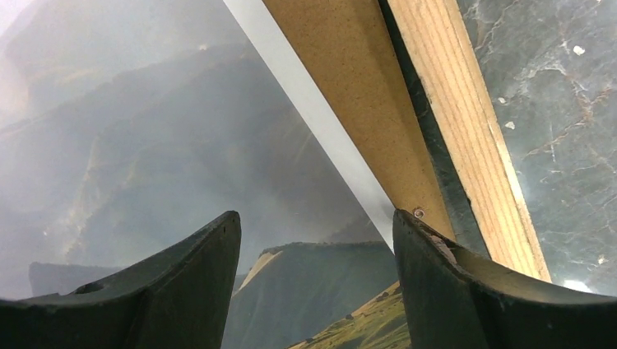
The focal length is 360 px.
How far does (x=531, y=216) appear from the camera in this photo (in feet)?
0.466

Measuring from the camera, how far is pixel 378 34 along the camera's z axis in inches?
4.93

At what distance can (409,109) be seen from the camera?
13.4 centimetres

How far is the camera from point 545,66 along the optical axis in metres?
0.118

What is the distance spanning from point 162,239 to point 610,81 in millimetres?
204

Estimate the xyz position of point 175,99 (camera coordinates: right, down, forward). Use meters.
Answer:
(-0.056, -0.032, 0.152)

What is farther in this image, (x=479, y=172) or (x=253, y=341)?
(x=253, y=341)

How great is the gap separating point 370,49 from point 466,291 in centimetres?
8.9

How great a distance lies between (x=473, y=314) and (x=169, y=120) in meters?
0.138

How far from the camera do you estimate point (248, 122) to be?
15.0 cm

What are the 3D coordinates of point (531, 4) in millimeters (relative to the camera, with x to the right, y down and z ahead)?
(73, -55, 112)

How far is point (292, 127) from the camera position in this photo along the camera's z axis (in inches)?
5.79

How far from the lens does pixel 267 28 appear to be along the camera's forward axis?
132mm

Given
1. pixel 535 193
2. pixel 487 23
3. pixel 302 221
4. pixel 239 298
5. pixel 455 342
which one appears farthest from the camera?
pixel 239 298

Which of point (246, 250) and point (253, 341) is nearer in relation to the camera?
point (246, 250)

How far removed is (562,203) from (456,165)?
5.0 centimetres

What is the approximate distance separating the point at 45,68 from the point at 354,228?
0.502 ft

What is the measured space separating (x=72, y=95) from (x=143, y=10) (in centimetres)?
5.5

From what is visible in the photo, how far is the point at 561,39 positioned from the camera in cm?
11.4

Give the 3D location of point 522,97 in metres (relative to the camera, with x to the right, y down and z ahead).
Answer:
(0.077, -0.028, 0.124)

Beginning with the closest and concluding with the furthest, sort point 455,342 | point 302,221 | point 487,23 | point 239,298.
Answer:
point 455,342, point 487,23, point 302,221, point 239,298

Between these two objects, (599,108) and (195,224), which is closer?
(599,108)

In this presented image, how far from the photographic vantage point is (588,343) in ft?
0.148
